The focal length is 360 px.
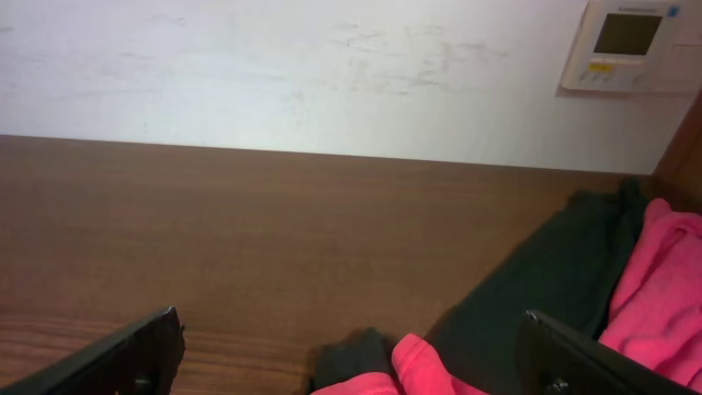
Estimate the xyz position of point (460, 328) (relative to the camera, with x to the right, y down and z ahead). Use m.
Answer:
(0.098, 0.116, 0.310)

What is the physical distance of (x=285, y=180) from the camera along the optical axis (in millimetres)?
542

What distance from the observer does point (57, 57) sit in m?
0.56

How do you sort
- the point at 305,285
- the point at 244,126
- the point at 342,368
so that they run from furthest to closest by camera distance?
the point at 244,126, the point at 305,285, the point at 342,368

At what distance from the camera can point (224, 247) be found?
394 mm

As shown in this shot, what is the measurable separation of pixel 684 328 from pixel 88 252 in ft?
1.86

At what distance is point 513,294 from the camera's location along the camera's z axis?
0.35 m

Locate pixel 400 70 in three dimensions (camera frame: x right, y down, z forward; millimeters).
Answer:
(85, -201, 569)

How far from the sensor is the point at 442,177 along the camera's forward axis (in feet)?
1.90

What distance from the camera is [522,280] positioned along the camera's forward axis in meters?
0.37

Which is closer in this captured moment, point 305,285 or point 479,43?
point 305,285

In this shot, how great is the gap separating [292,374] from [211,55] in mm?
495

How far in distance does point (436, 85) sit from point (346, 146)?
182mm

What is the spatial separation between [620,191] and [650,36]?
0.23 metres

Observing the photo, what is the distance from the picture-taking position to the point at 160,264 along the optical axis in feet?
1.19

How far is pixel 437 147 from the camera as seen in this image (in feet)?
2.06

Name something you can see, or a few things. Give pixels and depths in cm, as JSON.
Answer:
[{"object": "white wall", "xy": [328, 66], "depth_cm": 56.9}]

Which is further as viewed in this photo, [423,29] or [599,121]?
[599,121]
